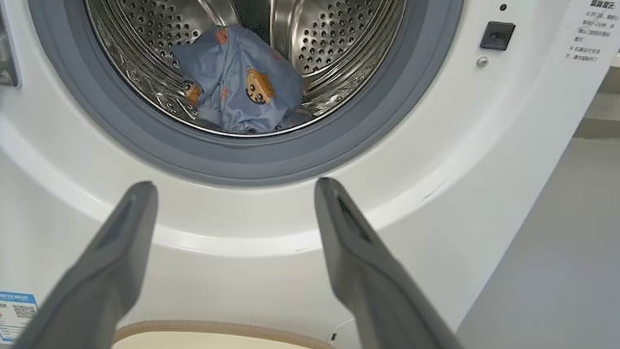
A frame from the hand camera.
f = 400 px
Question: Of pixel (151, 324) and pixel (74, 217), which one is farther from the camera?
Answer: Pixel (151, 324), by depth.

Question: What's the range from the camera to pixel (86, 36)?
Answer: Roughly 28.8 cm from the viewpoint.

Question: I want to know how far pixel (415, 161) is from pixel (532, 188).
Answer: About 10.8 cm apart.

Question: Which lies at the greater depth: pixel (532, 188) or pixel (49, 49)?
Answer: I think pixel (532, 188).

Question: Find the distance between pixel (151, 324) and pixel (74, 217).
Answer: Roughly 14.5 cm.

